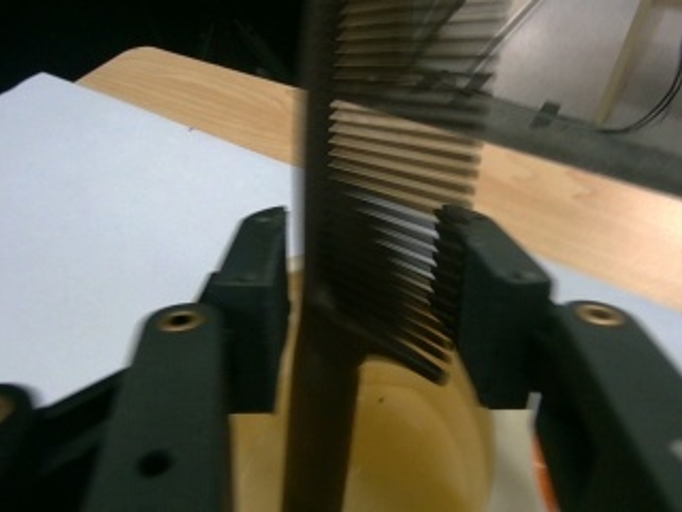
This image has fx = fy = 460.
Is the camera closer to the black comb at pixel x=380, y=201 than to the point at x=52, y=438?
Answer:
no
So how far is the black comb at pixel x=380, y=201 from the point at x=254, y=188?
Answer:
21.2 centimeters
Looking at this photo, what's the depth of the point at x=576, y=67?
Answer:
154.3 centimeters
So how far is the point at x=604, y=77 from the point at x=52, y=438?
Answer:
178.2 centimeters
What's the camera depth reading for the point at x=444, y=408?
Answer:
19.3 centimeters
